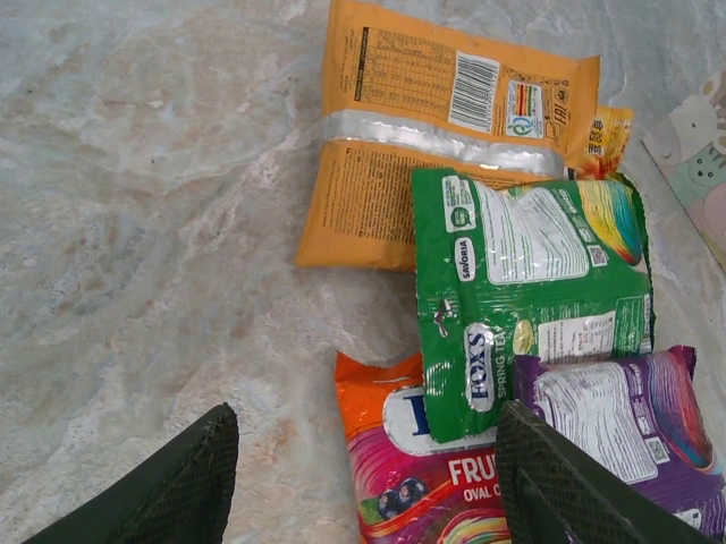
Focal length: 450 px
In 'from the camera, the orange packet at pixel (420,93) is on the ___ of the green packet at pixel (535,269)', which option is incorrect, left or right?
Right.
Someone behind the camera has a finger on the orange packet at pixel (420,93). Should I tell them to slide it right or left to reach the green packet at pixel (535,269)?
Right.
